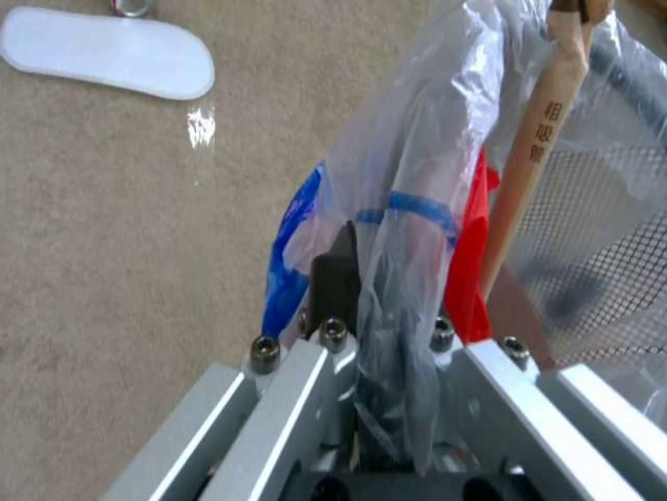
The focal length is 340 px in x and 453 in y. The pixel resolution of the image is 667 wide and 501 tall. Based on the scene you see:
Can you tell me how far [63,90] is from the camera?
18.64 inches

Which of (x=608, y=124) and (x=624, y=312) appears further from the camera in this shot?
(x=624, y=312)

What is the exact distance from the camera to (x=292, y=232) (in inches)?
5.83

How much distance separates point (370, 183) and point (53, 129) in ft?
1.737

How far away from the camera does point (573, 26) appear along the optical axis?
3.92 inches

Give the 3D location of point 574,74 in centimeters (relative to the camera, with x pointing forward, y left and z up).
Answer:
(10.5, -7.5, 4.1)

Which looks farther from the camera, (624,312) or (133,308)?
(133,308)

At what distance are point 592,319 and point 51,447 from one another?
1.644 feet

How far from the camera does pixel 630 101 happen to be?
0.450 ft

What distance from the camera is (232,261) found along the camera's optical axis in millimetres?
509

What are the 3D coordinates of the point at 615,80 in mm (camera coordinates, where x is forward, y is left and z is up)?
(135, -112, 51)

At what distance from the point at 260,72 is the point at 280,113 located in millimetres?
72

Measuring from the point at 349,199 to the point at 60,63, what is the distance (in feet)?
1.836

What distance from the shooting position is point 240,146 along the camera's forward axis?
1.875ft

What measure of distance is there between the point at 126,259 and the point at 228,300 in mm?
138

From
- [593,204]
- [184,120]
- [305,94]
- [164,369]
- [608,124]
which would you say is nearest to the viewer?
[608,124]

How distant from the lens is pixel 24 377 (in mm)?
372

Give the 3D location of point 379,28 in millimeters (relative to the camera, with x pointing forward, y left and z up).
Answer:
(826, -112, 404)

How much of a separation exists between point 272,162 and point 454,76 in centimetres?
52.1

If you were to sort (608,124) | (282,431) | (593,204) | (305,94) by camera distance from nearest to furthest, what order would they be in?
(282,431) → (608,124) → (593,204) → (305,94)

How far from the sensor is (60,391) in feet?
1.250

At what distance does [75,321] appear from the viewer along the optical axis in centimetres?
40.5

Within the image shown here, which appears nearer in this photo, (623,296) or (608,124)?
(608,124)
